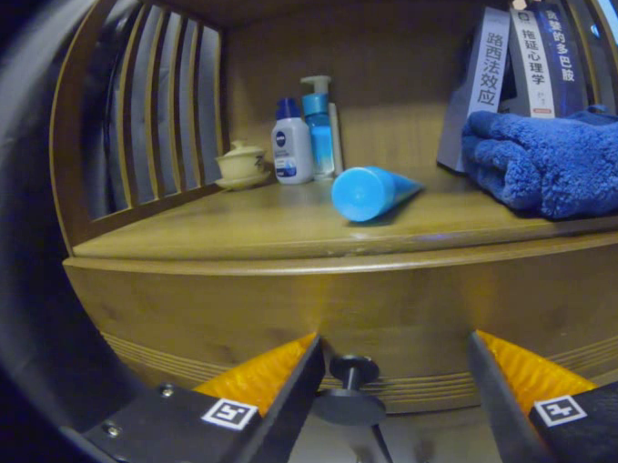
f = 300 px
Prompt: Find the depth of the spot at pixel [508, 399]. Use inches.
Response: 2.5 inches.

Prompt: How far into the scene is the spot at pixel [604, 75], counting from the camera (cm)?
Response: 14.2 centimeters.

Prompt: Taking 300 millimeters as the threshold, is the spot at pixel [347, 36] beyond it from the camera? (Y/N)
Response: Y.

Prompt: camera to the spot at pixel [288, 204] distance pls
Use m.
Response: 0.263 meters.

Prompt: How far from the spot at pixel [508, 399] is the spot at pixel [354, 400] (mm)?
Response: 65 millimeters.

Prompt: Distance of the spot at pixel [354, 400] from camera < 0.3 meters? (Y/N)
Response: Y.

